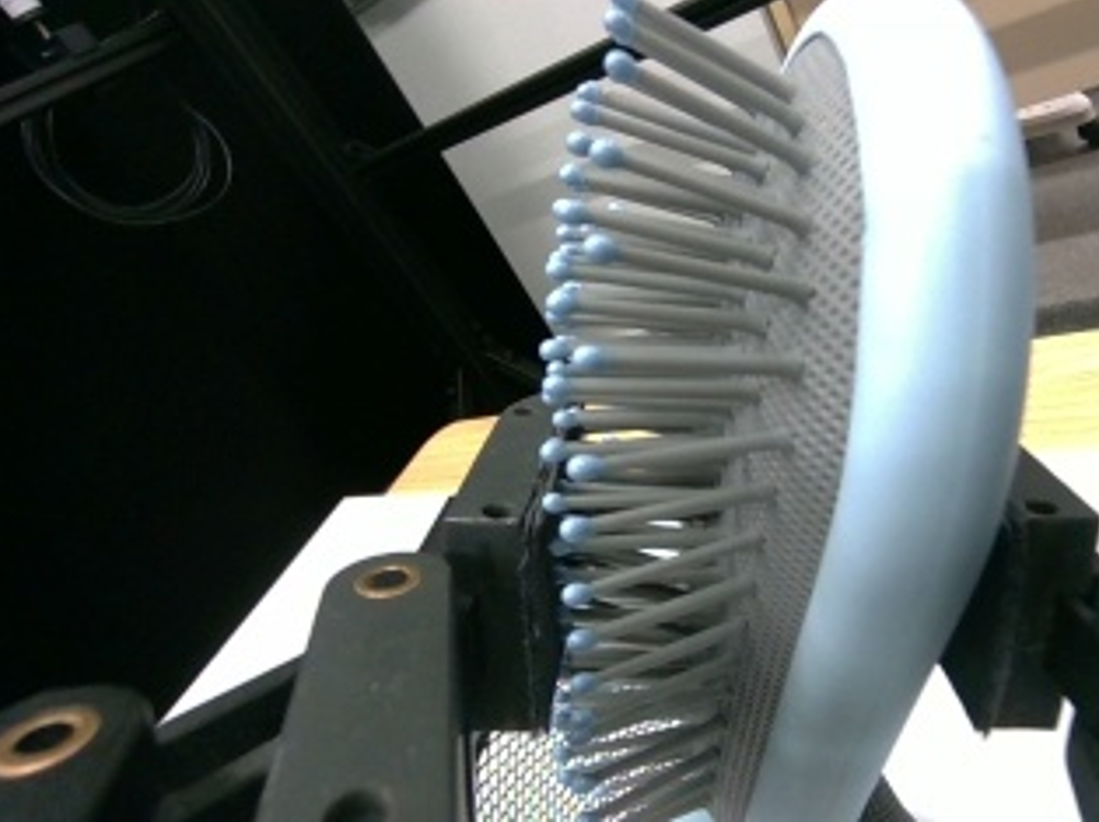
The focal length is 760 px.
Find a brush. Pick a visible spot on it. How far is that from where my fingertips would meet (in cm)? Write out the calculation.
Where the fingertips would meet: at (726, 445), depth ≈ 11.2 cm
Brush: at (789, 306), depth ≈ 7.9 cm
Forward = object depth − fingertip depth = 7.9 − 11.2 = -3.3 cm
Right of the fingertips ≈ 0.4 cm
Down from the fingertips ≈ -1.6 cm
Straight-line distance = √(forward² + right² + down²) = √((-3.3)² + 0.4² + (-1.6)²) = 3.7 cm
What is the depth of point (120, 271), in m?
1.188
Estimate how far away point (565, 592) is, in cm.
8.2
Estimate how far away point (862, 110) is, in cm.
7.0
